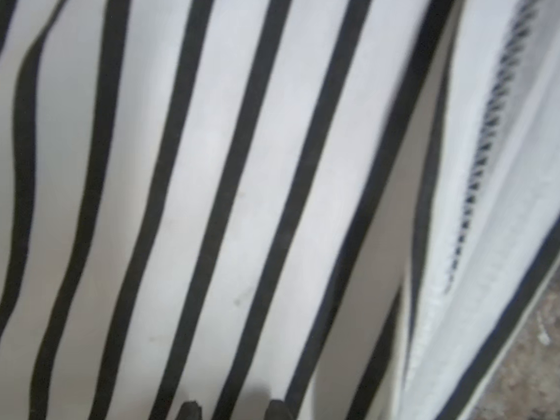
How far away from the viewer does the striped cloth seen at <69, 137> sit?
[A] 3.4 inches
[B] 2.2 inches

A

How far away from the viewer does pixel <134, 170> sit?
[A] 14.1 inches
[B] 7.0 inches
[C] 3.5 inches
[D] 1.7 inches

C

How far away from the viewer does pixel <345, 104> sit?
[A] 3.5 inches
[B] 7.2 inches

A

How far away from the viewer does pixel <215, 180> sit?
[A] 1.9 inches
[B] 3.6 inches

B

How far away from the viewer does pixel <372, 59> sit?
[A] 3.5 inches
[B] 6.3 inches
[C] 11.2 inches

A

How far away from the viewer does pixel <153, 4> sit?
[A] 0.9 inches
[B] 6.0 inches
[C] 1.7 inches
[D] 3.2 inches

D

